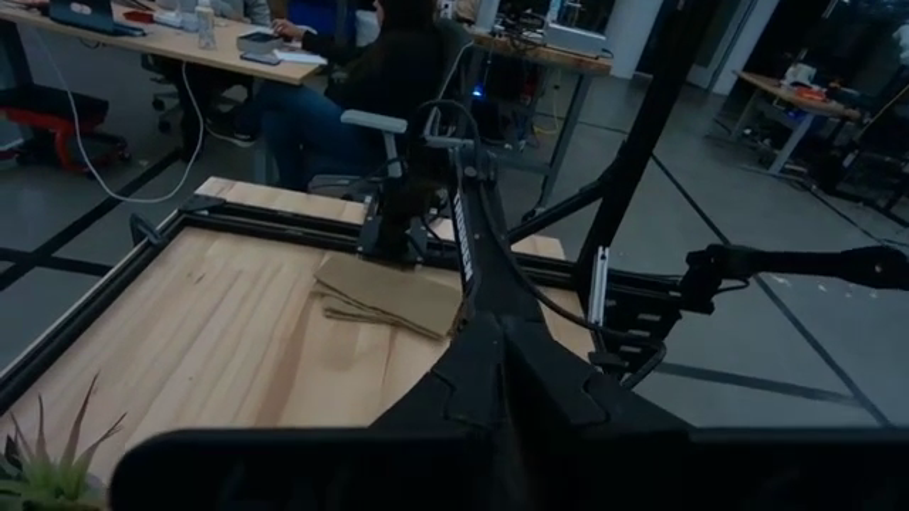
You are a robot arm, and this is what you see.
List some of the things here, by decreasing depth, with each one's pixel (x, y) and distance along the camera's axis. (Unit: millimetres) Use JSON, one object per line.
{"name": "wooden desk", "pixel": [763, 85], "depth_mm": 5225}
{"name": "office chair", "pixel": [165, 114], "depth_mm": 2969}
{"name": "wooden desk", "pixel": [543, 56], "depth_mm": 2375}
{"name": "silver electronic box", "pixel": [557, 36], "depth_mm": 2367}
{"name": "red black creeper seat", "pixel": [47, 111], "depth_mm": 2120}
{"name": "silver electronic box", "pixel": [259, 41], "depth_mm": 1975}
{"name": "clear bottle", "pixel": [206, 34], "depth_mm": 1952}
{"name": "wooden desk", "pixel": [159, 40], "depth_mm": 1875}
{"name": "folded brown cloth", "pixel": [352, 288], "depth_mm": 744}
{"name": "wooden desk", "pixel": [219, 328], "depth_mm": 637}

